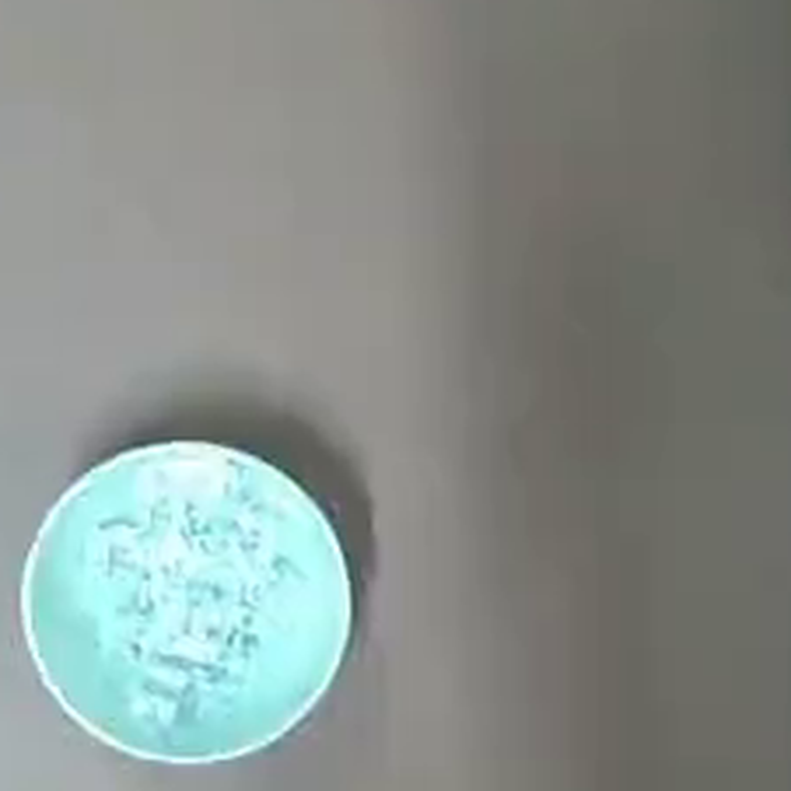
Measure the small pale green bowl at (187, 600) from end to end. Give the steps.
Real span ~ 13.7 cm
Opposite edges: (71, 488), (304, 720)
Apparent span = sqrt((304 - 71)**2 + (720 - 488)**2) = 329 px
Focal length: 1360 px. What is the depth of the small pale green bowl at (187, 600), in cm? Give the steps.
Distance = focal length * real span / apparent span = 1360 * 13.7 / 329 = 56.6 cm
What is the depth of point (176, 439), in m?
0.603
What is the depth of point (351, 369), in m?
0.599
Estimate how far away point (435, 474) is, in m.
0.605
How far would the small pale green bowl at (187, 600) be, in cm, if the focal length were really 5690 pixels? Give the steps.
Distance = focal length * real span / apparent span = 5690 * 13.7 / 329 = 236.9 cm
